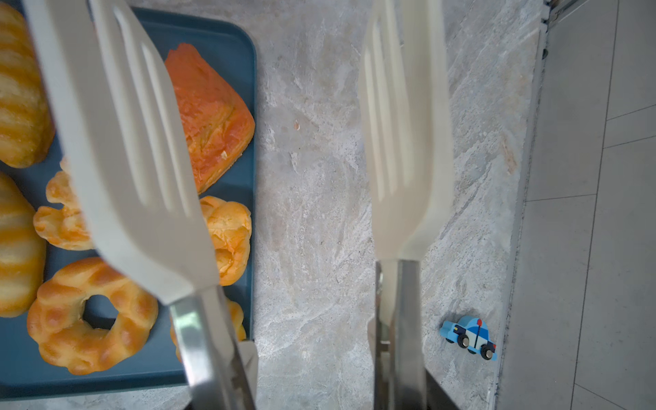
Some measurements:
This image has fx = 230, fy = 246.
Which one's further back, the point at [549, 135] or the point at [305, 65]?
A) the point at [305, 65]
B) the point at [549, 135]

B) the point at [549, 135]

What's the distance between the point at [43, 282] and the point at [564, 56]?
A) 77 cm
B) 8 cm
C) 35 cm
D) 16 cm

A) 77 cm

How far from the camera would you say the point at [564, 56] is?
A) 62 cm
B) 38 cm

B) 38 cm

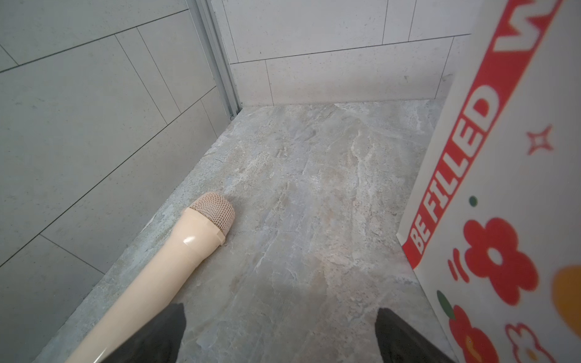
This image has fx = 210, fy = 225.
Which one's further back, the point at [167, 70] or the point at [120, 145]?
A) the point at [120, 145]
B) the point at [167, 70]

B) the point at [167, 70]

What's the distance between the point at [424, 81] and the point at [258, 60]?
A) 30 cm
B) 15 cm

A) 30 cm

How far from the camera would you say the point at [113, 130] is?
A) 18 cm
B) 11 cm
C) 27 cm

C) 27 cm

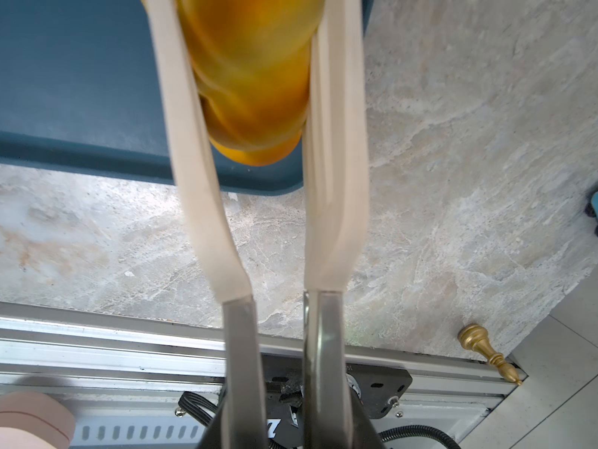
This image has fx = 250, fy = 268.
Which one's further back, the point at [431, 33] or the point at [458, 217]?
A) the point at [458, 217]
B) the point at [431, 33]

A) the point at [458, 217]

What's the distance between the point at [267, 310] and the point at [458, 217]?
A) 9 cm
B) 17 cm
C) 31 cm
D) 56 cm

B) 17 cm

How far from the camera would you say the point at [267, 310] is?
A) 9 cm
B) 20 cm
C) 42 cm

B) 20 cm

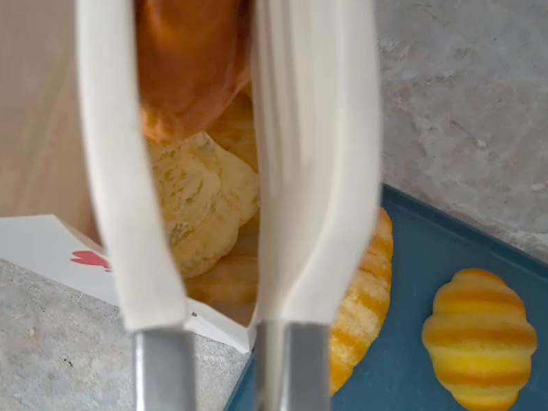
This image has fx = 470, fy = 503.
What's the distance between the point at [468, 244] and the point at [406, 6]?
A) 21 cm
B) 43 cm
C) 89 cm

A) 21 cm

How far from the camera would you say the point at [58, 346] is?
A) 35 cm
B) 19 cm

A) 35 cm

